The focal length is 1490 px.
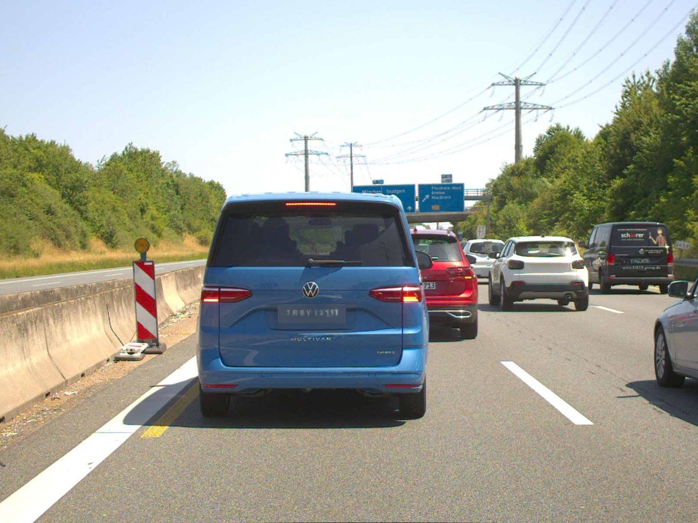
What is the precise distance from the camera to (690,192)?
76.6 m

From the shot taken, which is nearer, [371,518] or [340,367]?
[371,518]

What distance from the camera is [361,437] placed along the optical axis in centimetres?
1130

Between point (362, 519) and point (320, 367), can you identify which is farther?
point (320, 367)

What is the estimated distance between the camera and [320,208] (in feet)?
38.5

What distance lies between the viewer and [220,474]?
31.0 feet

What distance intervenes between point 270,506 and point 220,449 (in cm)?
238

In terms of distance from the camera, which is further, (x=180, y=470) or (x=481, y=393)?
(x=481, y=393)

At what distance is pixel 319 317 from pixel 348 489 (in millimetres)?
2880

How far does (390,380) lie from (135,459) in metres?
2.29

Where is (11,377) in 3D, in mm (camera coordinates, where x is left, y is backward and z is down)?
(2833, -12585, 971)

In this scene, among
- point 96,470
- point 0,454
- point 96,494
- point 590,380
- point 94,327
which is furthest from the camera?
point 94,327

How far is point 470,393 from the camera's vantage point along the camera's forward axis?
566 inches

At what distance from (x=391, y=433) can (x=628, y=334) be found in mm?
11747

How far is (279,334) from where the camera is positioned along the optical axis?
11.7 m

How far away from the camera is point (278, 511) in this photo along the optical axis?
27.3 ft

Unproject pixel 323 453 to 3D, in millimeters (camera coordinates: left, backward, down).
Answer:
(178, -10471, 1332)

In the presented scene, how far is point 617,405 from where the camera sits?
43.8 feet

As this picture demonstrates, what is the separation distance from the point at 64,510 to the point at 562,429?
4.69 m

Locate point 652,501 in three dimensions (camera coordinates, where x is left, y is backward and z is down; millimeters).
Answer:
(-1742, -8560, 1370)

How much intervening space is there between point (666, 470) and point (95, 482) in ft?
11.9

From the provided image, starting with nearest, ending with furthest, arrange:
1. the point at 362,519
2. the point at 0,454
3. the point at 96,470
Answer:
the point at 362,519 < the point at 96,470 < the point at 0,454

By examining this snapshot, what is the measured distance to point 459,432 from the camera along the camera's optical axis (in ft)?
38.0
